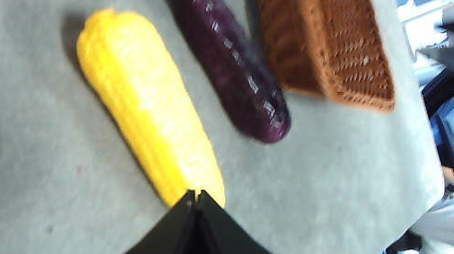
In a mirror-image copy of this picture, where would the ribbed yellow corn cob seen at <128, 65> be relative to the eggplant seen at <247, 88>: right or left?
Right
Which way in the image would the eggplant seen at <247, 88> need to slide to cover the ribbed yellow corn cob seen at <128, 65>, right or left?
Left
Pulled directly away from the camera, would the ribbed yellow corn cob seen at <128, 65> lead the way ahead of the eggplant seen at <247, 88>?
No
